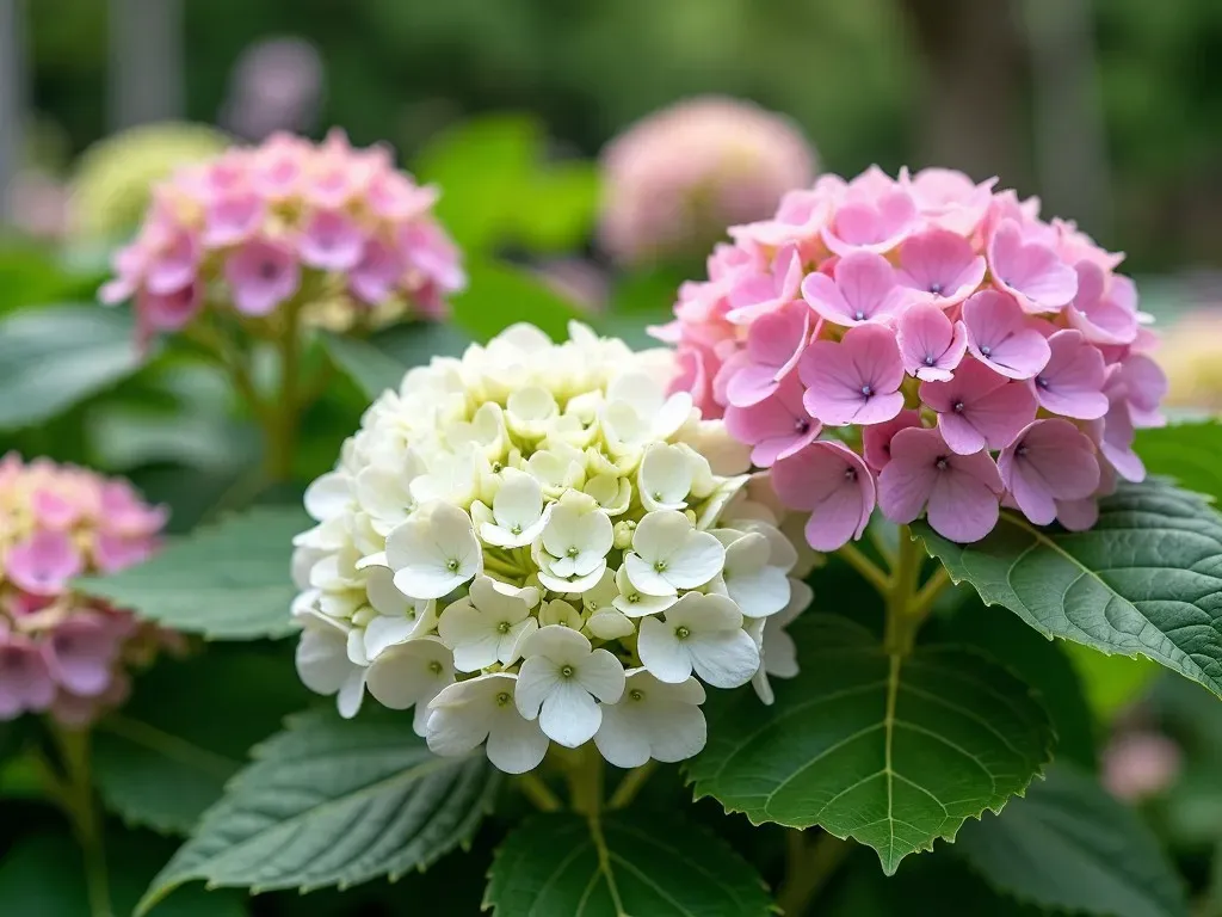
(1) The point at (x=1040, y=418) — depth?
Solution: 22 inches
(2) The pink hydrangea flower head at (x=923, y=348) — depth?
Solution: 22 inches
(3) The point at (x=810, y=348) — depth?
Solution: 22 inches
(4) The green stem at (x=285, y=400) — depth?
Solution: 32 inches
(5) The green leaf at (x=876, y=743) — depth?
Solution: 22 inches
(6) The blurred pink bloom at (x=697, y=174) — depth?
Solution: 45 inches
